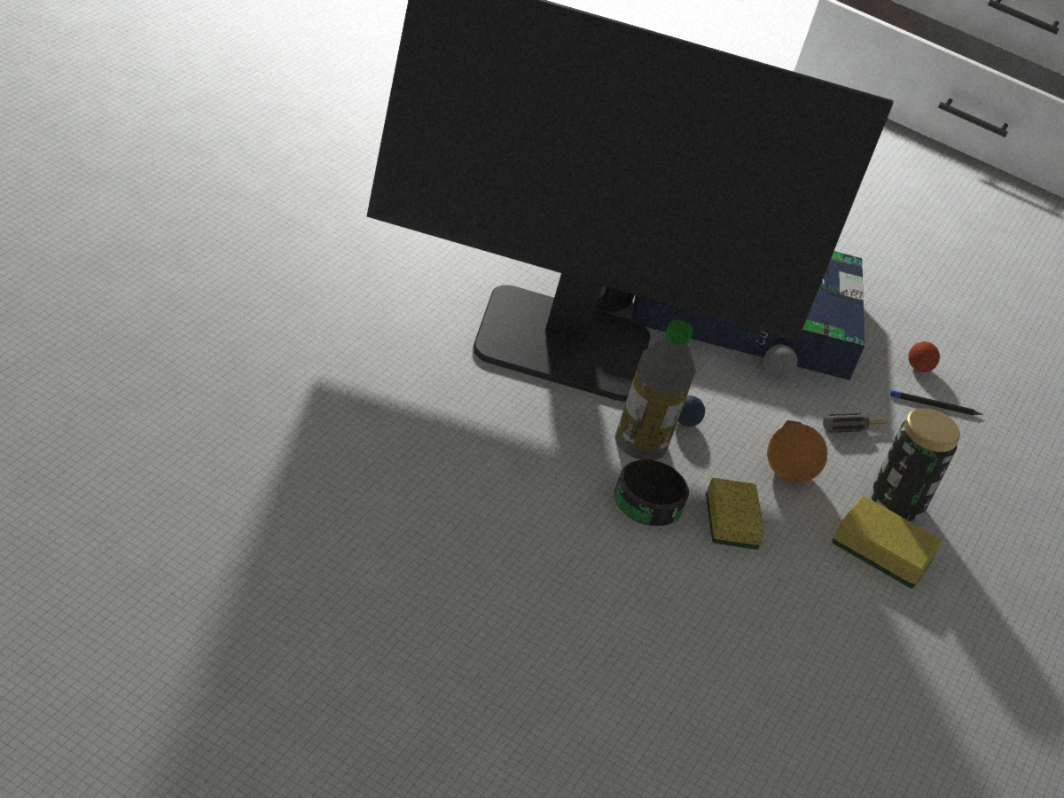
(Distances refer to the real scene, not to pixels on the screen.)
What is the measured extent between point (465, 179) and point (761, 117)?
37.5cm

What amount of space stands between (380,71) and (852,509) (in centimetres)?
109.0

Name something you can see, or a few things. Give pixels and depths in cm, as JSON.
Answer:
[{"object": "monitor", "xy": [616, 176], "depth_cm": 211.4}, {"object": "jar", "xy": [916, 463], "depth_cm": 209.6}]

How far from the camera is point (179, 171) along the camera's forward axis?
2.394m

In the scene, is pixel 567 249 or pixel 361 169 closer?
pixel 567 249

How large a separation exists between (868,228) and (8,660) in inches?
59.65

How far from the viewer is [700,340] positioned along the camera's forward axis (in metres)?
2.357

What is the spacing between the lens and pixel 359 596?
1.864 meters

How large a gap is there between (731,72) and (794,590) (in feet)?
1.980

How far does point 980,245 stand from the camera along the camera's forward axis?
8.918ft

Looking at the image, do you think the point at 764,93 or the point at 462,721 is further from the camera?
the point at 764,93

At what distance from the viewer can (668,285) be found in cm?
219.5

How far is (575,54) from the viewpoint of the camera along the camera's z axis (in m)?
2.026

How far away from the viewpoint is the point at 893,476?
212.6cm

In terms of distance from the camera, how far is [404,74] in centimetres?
208.1

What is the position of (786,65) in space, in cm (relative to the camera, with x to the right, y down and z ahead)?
(44.4, -58.4, 304.6)

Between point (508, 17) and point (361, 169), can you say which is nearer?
point (508, 17)

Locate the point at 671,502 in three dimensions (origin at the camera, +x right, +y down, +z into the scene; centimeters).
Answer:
(16.3, 12.1, 203.8)
